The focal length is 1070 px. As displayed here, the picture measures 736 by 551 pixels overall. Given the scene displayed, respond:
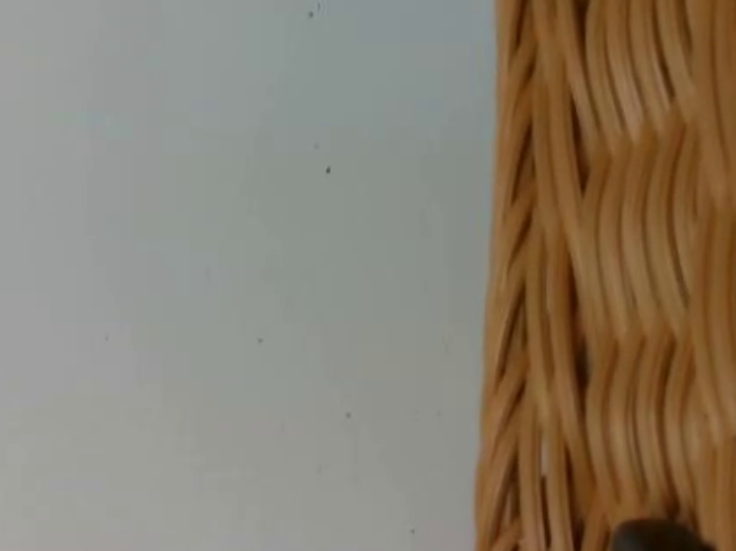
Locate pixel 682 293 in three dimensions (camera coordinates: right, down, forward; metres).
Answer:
(0.033, 0.002, 0.115)

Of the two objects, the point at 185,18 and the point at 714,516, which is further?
the point at 185,18

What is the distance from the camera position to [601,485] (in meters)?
0.127

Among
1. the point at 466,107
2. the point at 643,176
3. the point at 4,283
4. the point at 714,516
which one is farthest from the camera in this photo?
the point at 466,107

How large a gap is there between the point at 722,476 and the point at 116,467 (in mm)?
154

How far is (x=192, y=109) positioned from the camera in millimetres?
252

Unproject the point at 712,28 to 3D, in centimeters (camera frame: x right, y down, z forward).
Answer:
(3.4, -2.4, 10.8)

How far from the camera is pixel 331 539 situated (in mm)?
238

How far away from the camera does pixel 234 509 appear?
0.233 metres

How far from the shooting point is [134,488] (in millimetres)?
227

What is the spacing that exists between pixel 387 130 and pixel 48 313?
0.093m

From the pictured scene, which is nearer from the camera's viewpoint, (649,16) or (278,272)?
(649,16)

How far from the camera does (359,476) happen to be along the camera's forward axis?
243 mm

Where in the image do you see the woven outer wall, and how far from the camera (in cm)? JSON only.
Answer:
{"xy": [682, 197], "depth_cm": 11.7}

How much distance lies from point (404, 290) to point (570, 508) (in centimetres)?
12.4

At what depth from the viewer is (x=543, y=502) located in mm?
146

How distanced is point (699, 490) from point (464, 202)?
0.549ft

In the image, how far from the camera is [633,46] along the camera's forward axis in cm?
12.8
